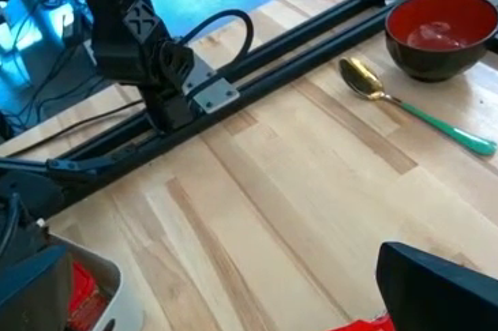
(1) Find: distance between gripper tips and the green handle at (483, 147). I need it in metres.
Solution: about 0.447 m
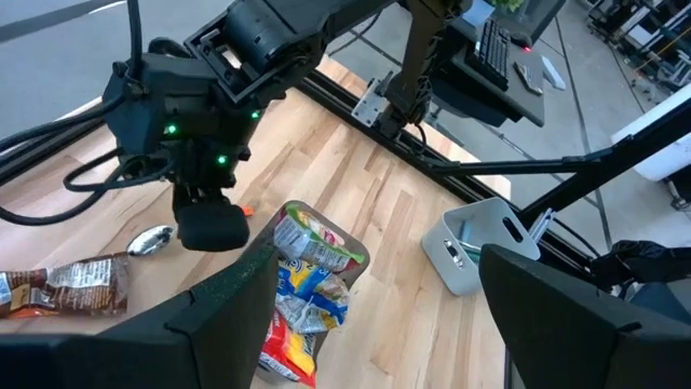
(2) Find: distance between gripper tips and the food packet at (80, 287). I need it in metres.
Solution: about 0.390 m
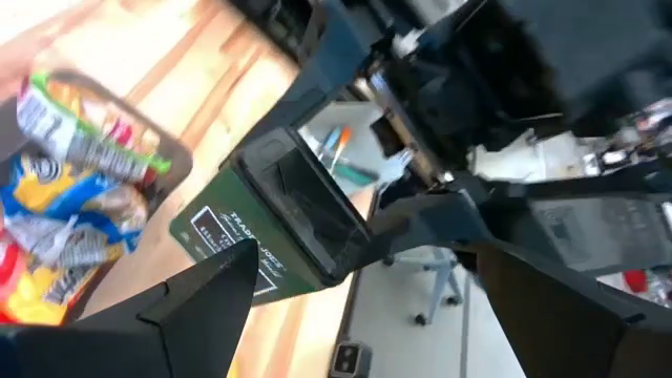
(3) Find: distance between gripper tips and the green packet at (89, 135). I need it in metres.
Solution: about 0.255 m
